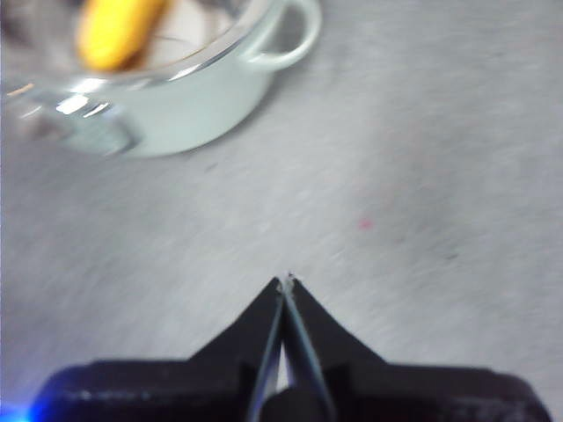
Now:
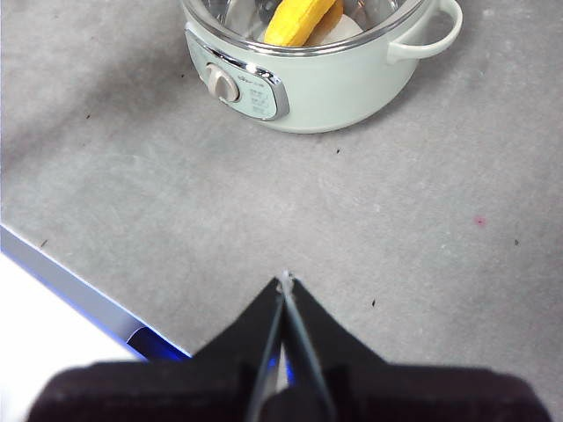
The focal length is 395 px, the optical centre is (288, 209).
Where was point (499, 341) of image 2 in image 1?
[396, 342]
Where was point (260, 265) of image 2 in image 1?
[143, 316]
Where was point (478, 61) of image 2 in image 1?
[344, 47]
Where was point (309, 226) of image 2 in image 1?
[193, 260]
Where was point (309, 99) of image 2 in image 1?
[165, 124]
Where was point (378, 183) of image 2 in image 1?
[262, 198]
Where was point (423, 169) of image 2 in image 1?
[305, 176]
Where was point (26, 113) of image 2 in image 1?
out of view
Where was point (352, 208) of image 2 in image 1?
[238, 231]
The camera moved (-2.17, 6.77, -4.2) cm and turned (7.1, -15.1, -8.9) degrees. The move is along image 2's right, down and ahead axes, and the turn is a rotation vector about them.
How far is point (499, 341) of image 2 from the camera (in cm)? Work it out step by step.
In image 1: (396, 342)
Lens distortion: small
Without the rotation = (396, 342) rotated by (-7.1, 15.1, 8.9) degrees = (498, 446)
Shift in y = 446 − 341 = 105 px
Pixels from centre = 446 − 209 = 237 px
Depth = (focal length × move down − pixels from centre × move ahead) / shift = (395 × 6.77 − 237 × (-4.2)) / 105 = (2674.15 − (-995.4)) / 105 = 3669.55 / 105 = 34.9 cm
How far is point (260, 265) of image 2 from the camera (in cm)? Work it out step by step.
In image 1: (143, 316)
Lens distortion: small
Without the rotation = (143, 316) rotated by (-7.1, 15.1, 8.9) degrees = (232, 346)
Shift in y = 346 − 265 = 81 px
Pixels from centre = 346 − 209 = 137 px
Depth = (focal length × move down − pixels from centre × move ahead) / shift = (395 × 6.77 − 137 × (-4.2)) / 81 = (2674.15 − (-575.4)) / 81 = 3249.55 / 81 = 40.1 cm
